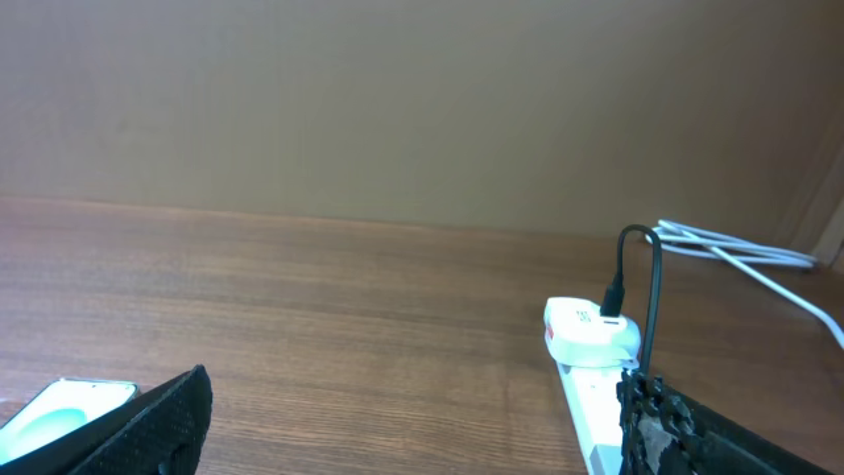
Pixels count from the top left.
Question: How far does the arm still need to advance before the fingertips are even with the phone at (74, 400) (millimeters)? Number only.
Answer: 156

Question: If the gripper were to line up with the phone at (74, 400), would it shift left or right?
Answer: left

